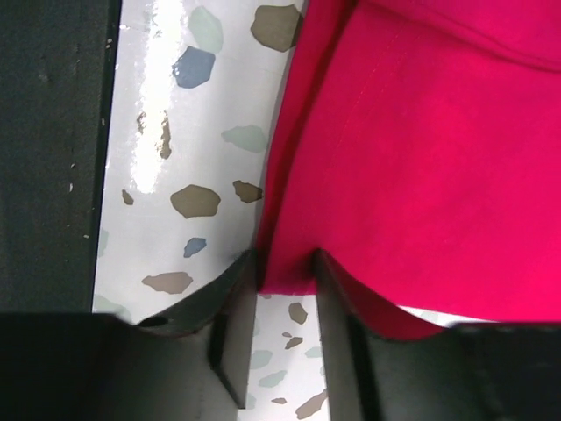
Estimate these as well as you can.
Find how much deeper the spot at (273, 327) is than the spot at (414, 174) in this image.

Roughly 29 mm.

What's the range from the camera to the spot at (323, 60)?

Roughly 118 mm.

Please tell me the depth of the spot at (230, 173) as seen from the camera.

Roughly 134 mm.

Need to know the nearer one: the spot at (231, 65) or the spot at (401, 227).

The spot at (231, 65).

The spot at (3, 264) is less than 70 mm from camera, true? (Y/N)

N.

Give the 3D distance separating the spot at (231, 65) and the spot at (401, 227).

Roughly 95 mm.

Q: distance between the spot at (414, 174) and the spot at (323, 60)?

Roughly 58 mm.

